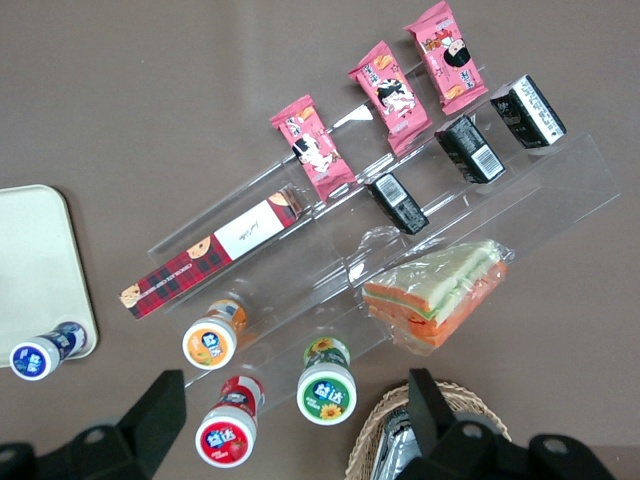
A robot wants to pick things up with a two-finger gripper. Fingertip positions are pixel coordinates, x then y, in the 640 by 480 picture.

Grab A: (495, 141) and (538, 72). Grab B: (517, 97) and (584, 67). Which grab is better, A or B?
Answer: A

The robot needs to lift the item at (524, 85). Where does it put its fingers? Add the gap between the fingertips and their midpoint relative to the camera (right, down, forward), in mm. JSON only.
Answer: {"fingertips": [[495, 135], [550, 93]], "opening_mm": 72, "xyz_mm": [216, -137, 417]}

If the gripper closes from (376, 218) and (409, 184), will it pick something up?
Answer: Yes

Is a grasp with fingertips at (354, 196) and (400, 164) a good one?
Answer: Yes

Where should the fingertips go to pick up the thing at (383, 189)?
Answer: [[375, 216], [412, 187]]

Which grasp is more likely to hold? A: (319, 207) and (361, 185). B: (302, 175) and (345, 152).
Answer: B

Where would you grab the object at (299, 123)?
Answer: [[293, 164], [337, 135]]

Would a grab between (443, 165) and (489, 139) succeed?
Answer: Yes

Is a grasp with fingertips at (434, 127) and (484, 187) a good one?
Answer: Yes

